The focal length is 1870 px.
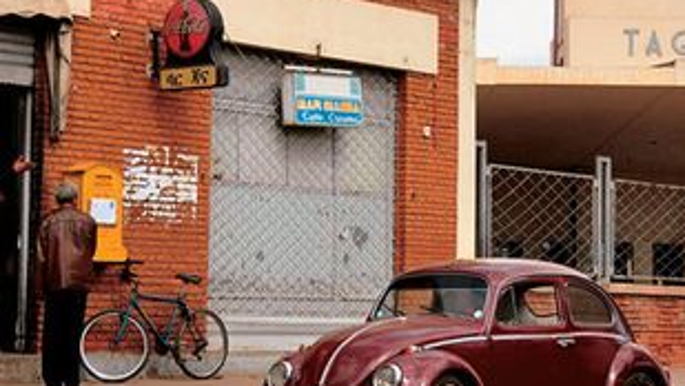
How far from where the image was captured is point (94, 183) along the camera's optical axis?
17615 mm

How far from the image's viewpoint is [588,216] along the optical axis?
23798 millimetres

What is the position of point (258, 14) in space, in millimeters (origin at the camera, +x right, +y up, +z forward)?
(-885, 1876, 19639)

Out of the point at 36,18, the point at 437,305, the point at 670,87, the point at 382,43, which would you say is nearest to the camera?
the point at 437,305

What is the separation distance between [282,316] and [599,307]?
585 cm

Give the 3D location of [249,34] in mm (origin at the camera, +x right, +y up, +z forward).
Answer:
(-972, 1655, 19519)

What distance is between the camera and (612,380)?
1477 centimetres

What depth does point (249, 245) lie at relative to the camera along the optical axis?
19823 mm

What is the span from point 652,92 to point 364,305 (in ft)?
36.3

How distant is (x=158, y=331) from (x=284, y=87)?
3249 mm

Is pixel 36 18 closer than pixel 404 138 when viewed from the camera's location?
Yes

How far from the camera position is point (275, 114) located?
2010 centimetres

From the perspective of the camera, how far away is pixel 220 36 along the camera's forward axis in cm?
1789

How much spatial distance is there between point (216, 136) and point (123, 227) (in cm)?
172

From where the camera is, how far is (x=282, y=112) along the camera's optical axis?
20.1m

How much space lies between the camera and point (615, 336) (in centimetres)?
1507

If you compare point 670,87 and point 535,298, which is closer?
point 535,298

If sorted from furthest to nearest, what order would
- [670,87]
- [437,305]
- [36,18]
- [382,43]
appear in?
1. [670,87]
2. [382,43]
3. [36,18]
4. [437,305]

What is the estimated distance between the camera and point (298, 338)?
2035 centimetres

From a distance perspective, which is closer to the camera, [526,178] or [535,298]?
[535,298]

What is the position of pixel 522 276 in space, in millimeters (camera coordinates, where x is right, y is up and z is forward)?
(1379, -638, 14459)

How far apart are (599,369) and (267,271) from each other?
19.8ft

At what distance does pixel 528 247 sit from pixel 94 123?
662 centimetres
